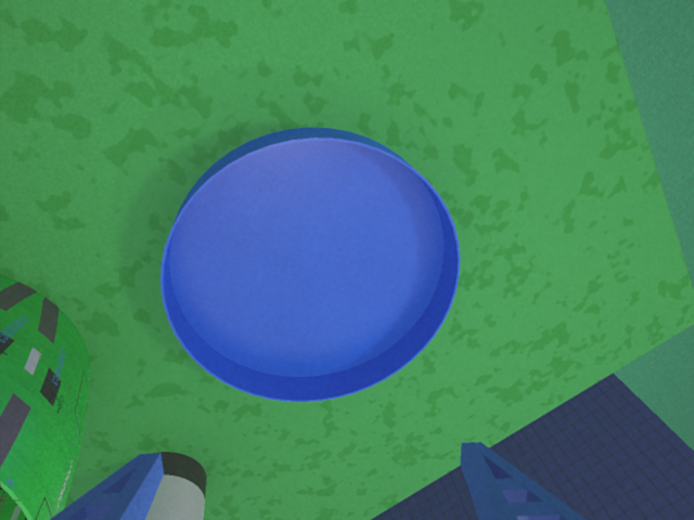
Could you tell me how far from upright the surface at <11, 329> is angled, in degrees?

8 degrees.

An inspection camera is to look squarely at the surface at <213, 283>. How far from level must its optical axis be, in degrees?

90 degrees.

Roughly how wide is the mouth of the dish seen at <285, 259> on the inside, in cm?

12.7cm.

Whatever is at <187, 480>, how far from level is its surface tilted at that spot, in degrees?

89 degrees.

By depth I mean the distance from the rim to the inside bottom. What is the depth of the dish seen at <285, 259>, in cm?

1.7cm.

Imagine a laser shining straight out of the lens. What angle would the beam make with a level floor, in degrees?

61 degrees.

